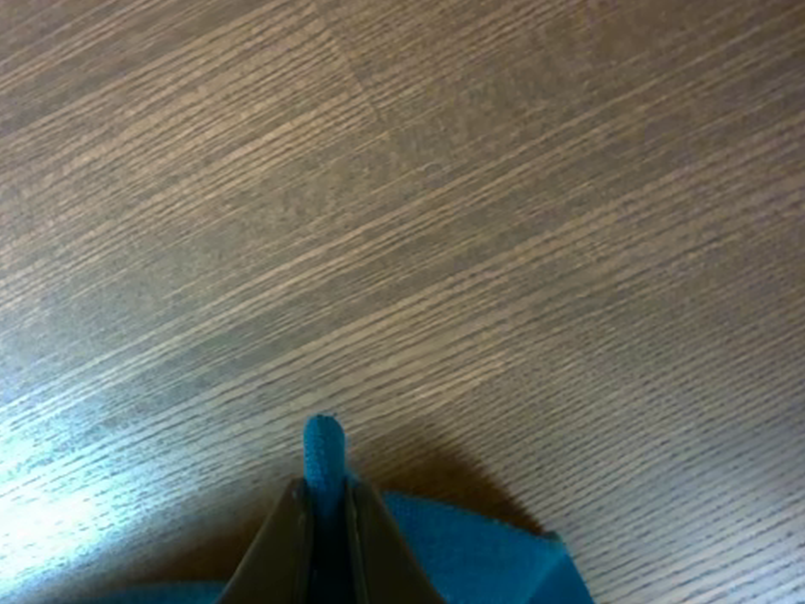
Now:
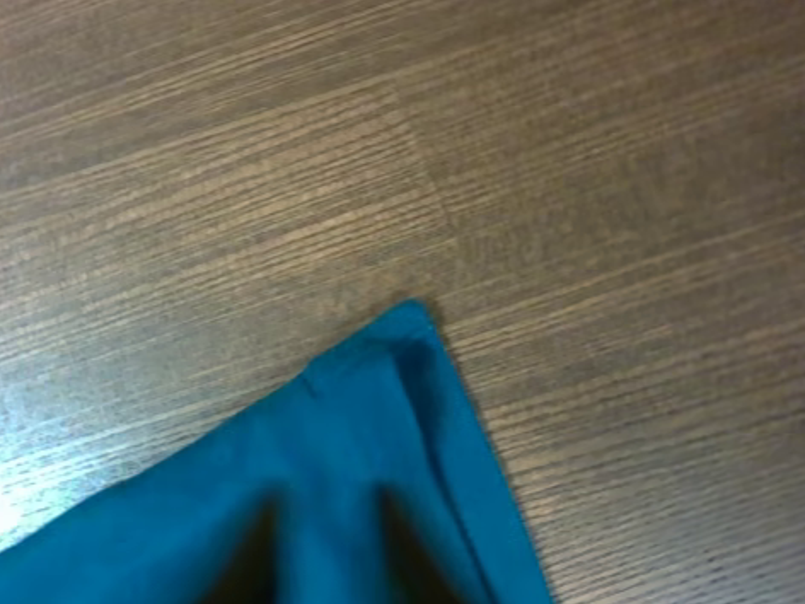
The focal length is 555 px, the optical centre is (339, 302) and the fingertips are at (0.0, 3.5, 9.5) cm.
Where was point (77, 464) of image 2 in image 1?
[75, 393]
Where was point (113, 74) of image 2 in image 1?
[44, 26]
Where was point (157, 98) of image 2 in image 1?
[90, 43]
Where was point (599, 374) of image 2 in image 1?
[532, 235]
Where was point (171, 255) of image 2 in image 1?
[128, 189]
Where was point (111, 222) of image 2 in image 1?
[67, 169]
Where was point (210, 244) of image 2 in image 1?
[163, 174]
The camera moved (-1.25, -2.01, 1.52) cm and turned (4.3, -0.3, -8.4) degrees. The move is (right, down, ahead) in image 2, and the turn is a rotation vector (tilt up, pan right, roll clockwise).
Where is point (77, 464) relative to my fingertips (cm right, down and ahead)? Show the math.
Match in image 1: (75, 393)
Lens distortion: small
Without the rotation = (75, 393) rotated by (-4.3, 0.3, 8.4) degrees = (62, 396)
Shift in y = 396 - 464 = -68 px
Pixels from centre = 396 - 302 = 94 px
Depth = (focal length * move down - pixels from centre * move ahead) / shift = (555 * (-2.01) - 94 * 1.52) / (-68) = (-1115.55 - 142.88) / (-68) = -1258.43 / (-68) = 18.5 cm
Right of the camera = (x - centre x) * depth / focal length = (77 - 339) * 18.5 / 555 = -8.7 cm
Down from the camera = (y - centre y) * depth / focal length = (464 - 302) * 18.5 / 555 = 5.4 cm
Offset = (right, down, depth) - fingertips = (-8.7, 5.4, 18.5) - (0.0, 3.5, 9.5) = (-8.7, 1.9, 9.0) cm
Is that point where the fingertips would close? no
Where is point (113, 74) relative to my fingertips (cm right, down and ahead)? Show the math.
Match in image 1: (44, 26)
Lens distortion: small
Without the rotation = (44, 26) rotated by (-4.3, 0.3, 8.4) degrees = (97, 39)
Shift in y = 39 - 74 = -35 px
Pixels from centre = 39 - 302 = -263 px
Depth = (focal length * move down - pixels from centre * move ahead) / shift = (555 * (-2.01) - (-263) * 1.52) / (-35) = (-1115.55 - (-399.76)) / (-35) = -715.79 / (-35) = 20.5 cm
Right of the camera = (x - centre x) * depth / focal length = (113 - 339) * 20.5 / 555 = -8.3 cm
Down from the camera = (y - centre y) * depth / focal length = (74 - 302) * 20.5 / 555 = -8.4 cm
Offset = (right, down, depth) - fingertips = (-8.3, -8.4, 20.5) - (0.0, 3.5, 9.5) = (-8.3, -11.9, 11.0) cm
Is that point where the fingertips would close? no
